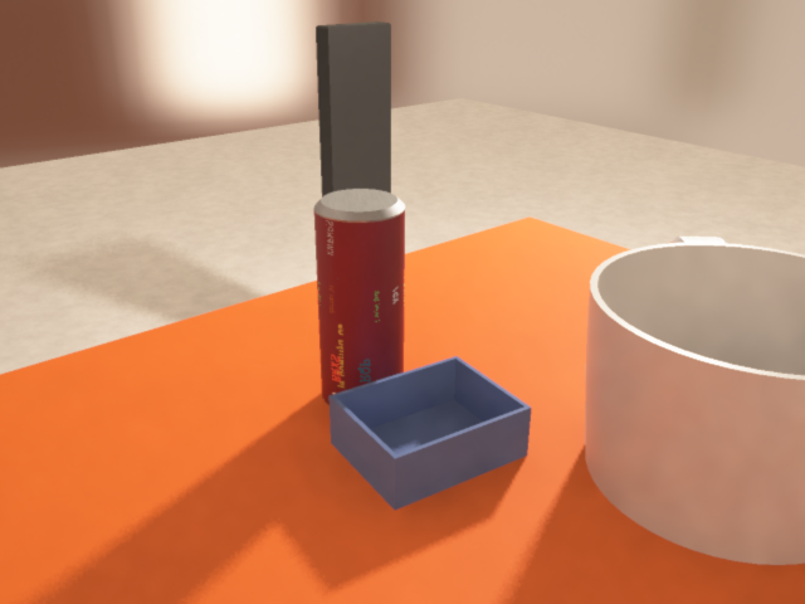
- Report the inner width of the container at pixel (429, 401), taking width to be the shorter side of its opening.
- 7 centimeters
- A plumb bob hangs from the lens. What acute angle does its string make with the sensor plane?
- 25°
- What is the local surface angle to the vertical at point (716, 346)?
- 5°
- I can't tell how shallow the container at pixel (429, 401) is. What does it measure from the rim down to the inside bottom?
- 3 centimeters
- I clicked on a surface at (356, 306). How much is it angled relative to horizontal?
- 90°
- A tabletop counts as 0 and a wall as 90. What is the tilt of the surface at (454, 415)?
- 0°
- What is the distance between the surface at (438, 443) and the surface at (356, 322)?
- 9 centimeters
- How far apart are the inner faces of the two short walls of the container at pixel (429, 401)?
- 9 centimeters
